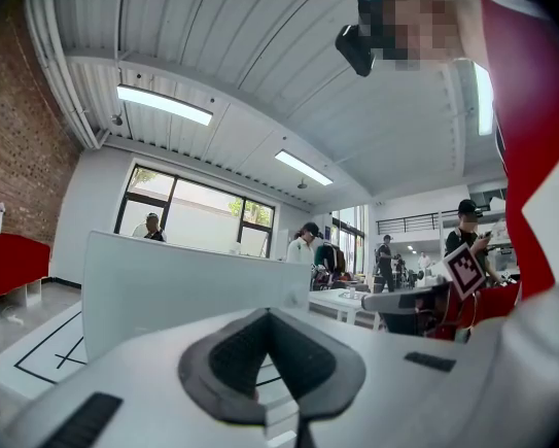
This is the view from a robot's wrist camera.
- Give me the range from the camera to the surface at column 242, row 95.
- 147.3 centimeters
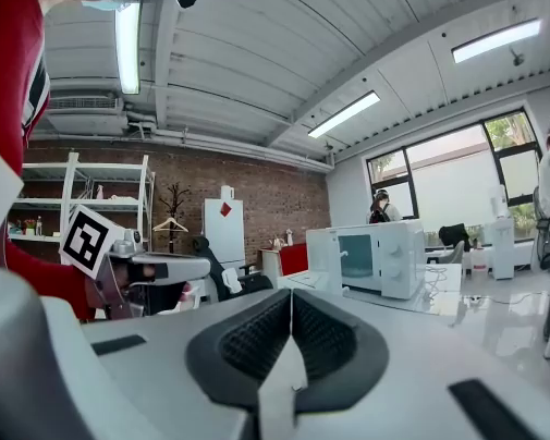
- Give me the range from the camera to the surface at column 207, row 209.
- 206.6 centimeters
